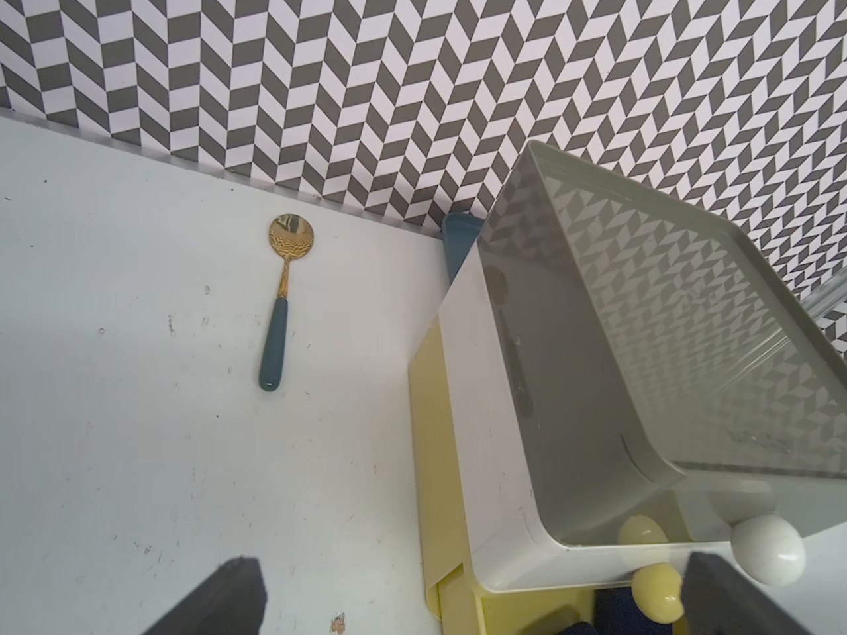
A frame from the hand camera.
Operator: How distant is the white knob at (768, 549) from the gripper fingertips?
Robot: It measures 182 millimetres.
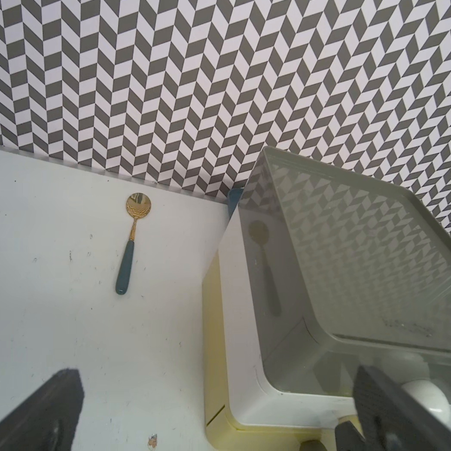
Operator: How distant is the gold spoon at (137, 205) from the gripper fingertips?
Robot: It measures 412 millimetres.
